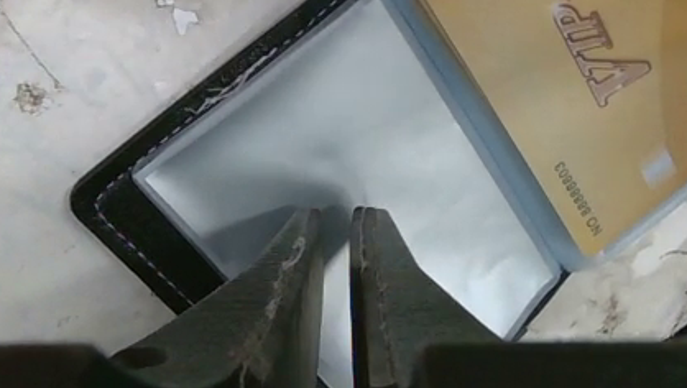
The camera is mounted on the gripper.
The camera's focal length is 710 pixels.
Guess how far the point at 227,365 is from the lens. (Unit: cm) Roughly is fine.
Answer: 7 centimeters
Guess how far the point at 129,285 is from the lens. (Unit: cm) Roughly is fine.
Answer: 15 centimeters
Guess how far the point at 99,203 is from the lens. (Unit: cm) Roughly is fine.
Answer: 14 centimeters
